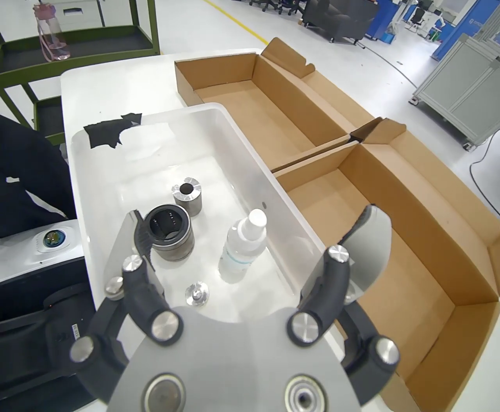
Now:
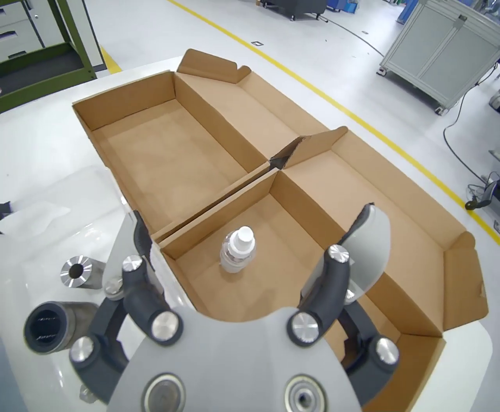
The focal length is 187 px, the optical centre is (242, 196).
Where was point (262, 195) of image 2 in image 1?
[332, 168]
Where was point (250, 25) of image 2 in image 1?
[292, 41]
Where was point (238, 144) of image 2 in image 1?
[315, 120]
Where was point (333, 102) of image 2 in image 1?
hidden
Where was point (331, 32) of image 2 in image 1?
[367, 58]
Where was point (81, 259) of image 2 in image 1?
[191, 180]
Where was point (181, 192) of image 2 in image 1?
[261, 153]
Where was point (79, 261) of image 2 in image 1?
[190, 182]
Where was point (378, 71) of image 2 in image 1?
[410, 100]
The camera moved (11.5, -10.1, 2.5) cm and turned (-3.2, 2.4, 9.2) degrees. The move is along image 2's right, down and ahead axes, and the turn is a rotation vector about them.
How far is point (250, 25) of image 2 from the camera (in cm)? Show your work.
Same point in image 1: (292, 41)
Lens distortion: too large to triangulate
Depth by eye ≈ 226.1 cm
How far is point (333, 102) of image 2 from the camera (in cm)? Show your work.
Same point in image 1: hidden, so can't triangulate
Depth by eye ≈ 158.3 cm
